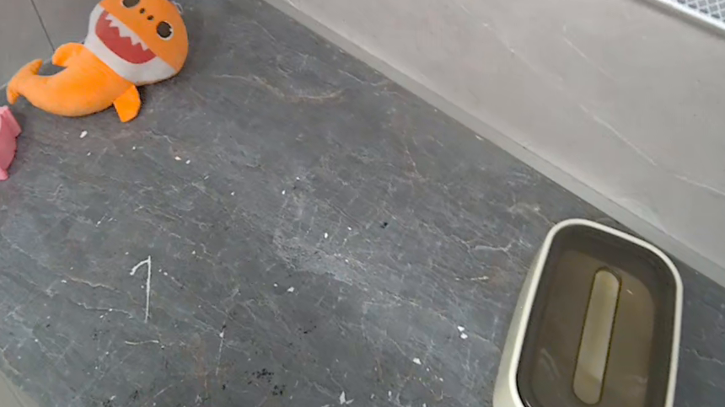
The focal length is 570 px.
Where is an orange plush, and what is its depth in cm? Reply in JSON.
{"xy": [104, 61], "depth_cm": 68.8}
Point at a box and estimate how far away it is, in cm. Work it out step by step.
Location: (590, 350)
Endpoints: (508, 335), (675, 377)
Span in pixels = √((675 - 508)² + (377 - 335)²) = 172 px
Physical span ≈ 13.0 cm
Depth = focal length · physical span / span in pixels = 570 · 13.0 / 172 = 43.1 cm
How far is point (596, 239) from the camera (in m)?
0.521
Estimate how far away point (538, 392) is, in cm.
43.9
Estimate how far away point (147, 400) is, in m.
0.504
